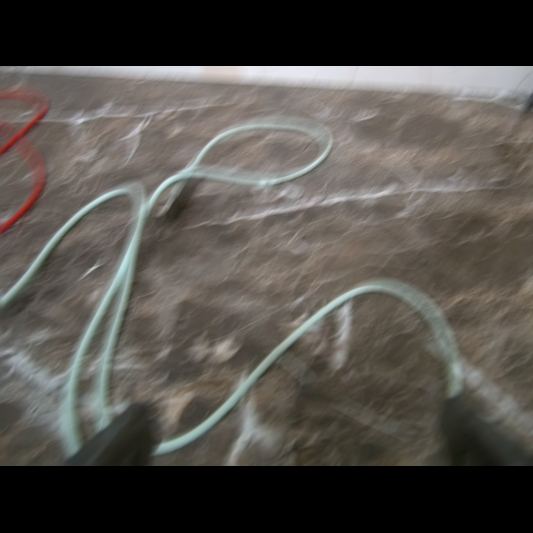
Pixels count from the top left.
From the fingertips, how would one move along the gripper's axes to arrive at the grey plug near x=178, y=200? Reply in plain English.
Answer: Go 0.090 meters to the left, 0.014 meters up and 0.155 meters forward.
